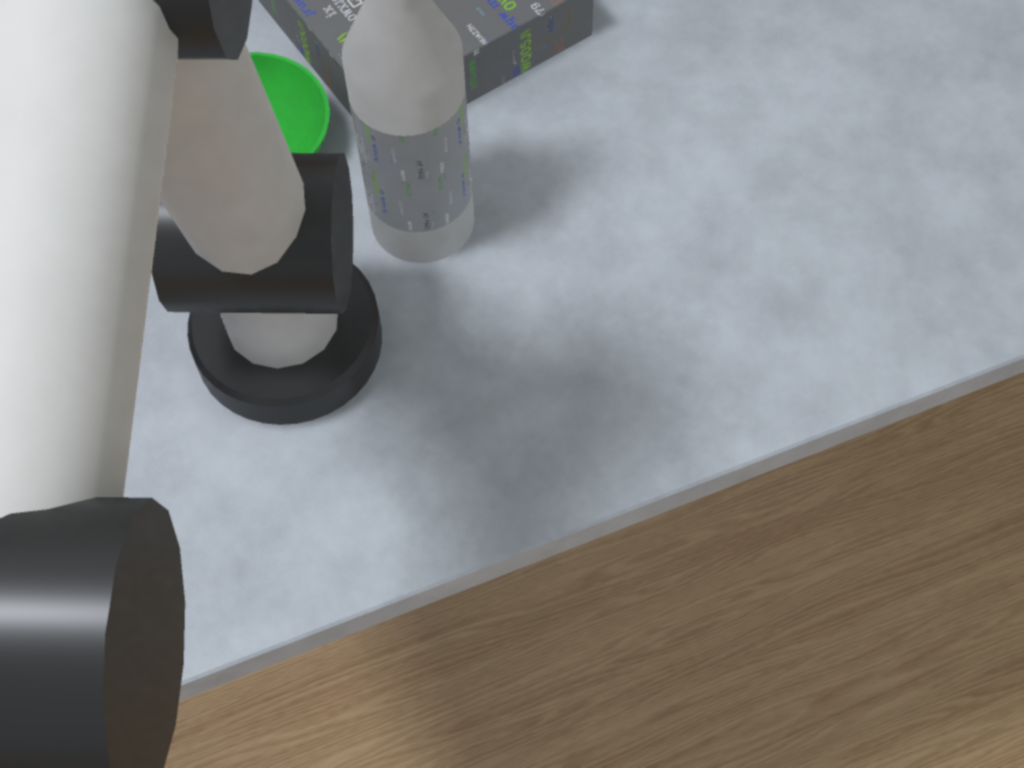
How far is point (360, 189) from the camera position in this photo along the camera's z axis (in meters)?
1.116

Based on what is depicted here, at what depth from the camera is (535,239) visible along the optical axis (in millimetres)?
1092

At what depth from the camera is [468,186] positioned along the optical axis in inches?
41.18

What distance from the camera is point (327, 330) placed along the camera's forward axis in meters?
1.004

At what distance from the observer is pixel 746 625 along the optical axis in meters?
1.806

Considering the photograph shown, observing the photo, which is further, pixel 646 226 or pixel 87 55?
pixel 646 226

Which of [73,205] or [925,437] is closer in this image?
[73,205]

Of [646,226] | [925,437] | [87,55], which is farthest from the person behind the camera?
[925,437]

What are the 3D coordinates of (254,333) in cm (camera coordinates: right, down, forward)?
(-16.7, -3.3, 96.8)

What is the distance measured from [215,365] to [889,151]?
0.523m

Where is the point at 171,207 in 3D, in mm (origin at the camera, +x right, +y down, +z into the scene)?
(-183, -95, 803)

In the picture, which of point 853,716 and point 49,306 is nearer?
point 49,306

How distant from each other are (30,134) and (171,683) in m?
0.198

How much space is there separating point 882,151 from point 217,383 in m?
0.521

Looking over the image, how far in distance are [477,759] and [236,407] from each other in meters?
0.848

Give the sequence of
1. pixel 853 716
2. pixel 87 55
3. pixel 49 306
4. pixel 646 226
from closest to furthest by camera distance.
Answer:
pixel 49 306 < pixel 87 55 < pixel 646 226 < pixel 853 716

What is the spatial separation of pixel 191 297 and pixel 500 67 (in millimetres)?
354

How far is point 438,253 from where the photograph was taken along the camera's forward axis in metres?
1.077

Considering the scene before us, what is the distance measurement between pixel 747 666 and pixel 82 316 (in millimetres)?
1392

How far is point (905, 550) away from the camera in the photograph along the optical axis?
1848mm

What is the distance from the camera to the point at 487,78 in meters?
1.141

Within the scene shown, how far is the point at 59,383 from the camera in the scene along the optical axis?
1.622ft

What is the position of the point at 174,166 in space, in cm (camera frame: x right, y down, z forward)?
(-16.5, -10.6, 73.2)
